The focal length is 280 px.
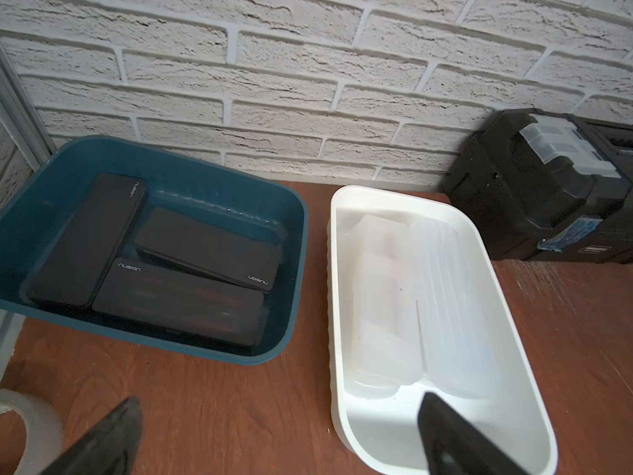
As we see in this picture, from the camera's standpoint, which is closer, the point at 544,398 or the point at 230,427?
the point at 230,427

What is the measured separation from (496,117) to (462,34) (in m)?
0.184

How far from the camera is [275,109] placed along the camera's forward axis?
0.468 m

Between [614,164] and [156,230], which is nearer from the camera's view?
[156,230]

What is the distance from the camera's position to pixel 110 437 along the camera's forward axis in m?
0.068

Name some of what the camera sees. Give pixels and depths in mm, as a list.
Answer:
- frosted translucent white pencil cases (451, 298): 374 mm
- dark teal rectangular plastic tub (200, 189): 432 mm
- white rectangular plastic tub (382, 433): 338 mm

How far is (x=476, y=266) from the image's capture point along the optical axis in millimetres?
465

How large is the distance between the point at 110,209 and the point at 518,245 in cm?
64.6

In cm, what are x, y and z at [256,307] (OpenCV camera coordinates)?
(-7.9, 8.6, 35.7)

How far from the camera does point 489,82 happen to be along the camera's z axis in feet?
1.665

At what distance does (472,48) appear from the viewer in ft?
1.503

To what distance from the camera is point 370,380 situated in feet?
1.016

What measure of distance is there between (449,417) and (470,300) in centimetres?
33.5

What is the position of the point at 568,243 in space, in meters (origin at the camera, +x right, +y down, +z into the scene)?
(0.397, 0.010, 0.503)

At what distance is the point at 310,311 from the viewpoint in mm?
410

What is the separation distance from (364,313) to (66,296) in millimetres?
345

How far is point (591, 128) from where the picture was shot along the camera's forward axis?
52.4 cm

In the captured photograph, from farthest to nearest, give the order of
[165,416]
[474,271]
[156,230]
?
1. [474,271]
2. [156,230]
3. [165,416]
